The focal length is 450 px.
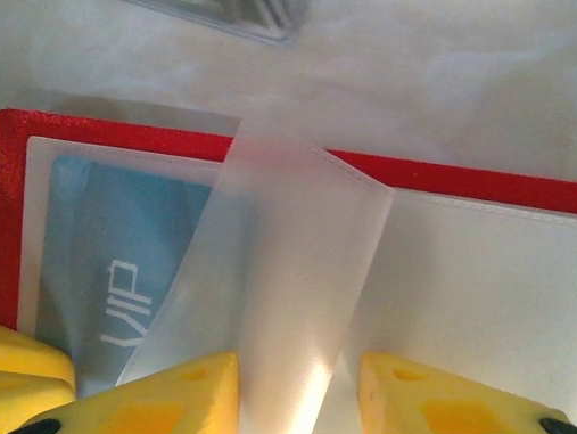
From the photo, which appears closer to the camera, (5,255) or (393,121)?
(393,121)

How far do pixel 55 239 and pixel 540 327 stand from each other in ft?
0.373

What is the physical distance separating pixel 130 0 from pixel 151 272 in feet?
0.212

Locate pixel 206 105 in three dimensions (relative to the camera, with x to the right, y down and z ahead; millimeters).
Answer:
(-19, -26, 103)

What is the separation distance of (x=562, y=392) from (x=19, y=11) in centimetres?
15.2

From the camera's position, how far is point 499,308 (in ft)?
0.281

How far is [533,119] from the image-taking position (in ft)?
0.279

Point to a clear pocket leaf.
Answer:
(288, 258)

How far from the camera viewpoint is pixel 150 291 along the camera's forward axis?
0.347 ft

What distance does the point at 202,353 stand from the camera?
0.100 meters

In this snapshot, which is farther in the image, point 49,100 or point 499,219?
point 49,100

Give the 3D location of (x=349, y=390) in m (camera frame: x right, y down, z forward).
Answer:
(0.013, 0.037, 0.095)

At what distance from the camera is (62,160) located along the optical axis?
0.112 metres

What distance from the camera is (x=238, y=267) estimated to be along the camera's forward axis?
0.096 metres

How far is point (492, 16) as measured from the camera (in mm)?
85

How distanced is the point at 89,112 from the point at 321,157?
61 millimetres

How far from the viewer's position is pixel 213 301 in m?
0.099
